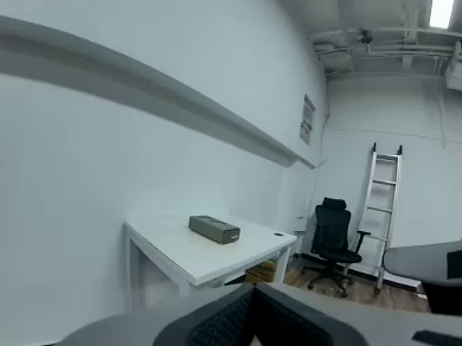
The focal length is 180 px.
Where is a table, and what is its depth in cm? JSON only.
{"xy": [184, 258], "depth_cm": 57.6}
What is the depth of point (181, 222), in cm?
101.4
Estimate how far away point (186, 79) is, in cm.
79.6
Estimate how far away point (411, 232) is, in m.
1.884
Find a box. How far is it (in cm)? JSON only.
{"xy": [215, 230], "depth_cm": 81.1}
